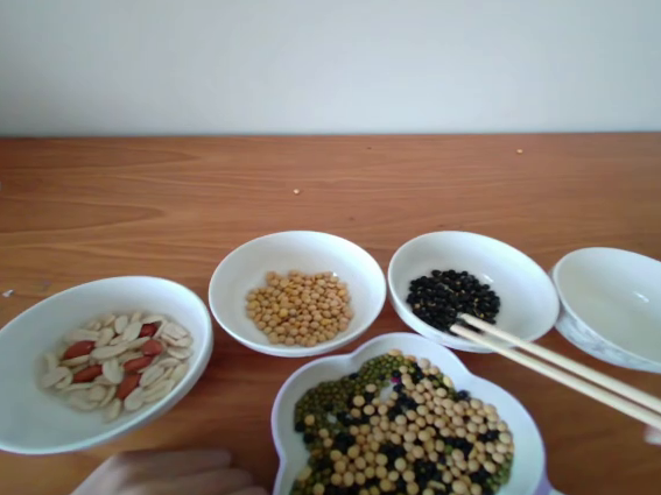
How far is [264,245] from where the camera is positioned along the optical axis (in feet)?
0.916

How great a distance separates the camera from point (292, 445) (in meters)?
0.224

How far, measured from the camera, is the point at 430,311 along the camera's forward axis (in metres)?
0.293

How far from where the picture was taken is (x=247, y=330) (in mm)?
267

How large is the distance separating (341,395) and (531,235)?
273 mm

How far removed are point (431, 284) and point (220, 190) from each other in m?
0.257

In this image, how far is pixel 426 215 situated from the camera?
1.261ft

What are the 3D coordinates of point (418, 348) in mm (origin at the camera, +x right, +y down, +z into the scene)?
(62, 92, 264)

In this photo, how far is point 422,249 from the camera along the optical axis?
29.3 cm

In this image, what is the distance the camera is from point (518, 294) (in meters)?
0.286

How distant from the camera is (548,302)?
0.842 feet

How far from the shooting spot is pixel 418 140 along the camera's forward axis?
506 millimetres

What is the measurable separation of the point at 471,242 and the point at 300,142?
0.321 m

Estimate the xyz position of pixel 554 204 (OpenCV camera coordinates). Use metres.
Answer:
(0.257, -0.066, 0.400)

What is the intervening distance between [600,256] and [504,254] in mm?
83

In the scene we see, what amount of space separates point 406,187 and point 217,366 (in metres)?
0.297

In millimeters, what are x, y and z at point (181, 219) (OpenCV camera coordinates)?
(-147, -39, 363)
